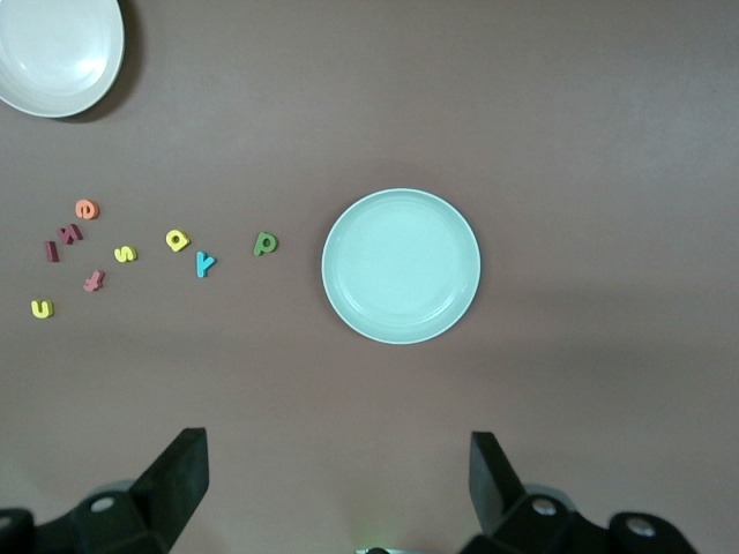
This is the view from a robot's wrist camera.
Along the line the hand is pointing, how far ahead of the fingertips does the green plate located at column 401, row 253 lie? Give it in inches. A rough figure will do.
about 17 inches
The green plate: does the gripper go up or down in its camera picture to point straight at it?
up
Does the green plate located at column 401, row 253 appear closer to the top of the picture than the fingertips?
yes
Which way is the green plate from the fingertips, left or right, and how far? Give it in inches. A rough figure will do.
right 2 inches
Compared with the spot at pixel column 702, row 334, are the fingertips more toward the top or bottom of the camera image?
bottom
